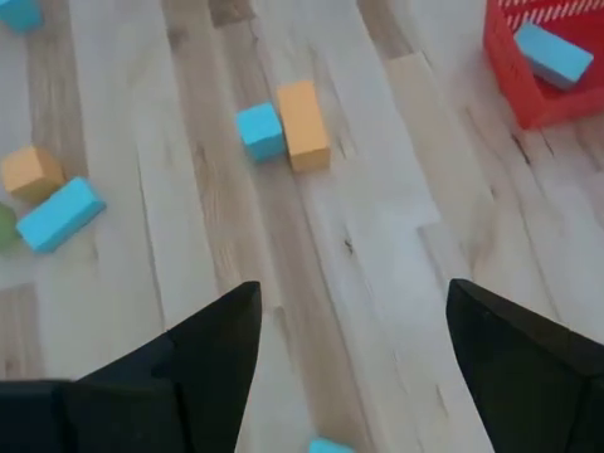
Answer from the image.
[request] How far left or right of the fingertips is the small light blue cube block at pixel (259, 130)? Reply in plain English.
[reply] 2.2 in to the left or so.
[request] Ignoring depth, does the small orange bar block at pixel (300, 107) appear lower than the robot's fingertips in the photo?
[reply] No.
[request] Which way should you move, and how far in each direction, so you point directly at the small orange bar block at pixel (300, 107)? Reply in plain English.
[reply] I'd say 1.0 in to the left and 1.4 in up.
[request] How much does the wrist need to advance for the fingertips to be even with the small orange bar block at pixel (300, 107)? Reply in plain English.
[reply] I'd say 8.9 in.
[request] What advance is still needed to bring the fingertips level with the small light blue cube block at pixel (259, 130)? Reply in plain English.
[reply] The small light blue cube block at pixel (259, 130) is 8.5 in ahead.
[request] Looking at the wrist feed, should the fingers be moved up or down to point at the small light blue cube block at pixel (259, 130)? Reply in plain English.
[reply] Looks like up.
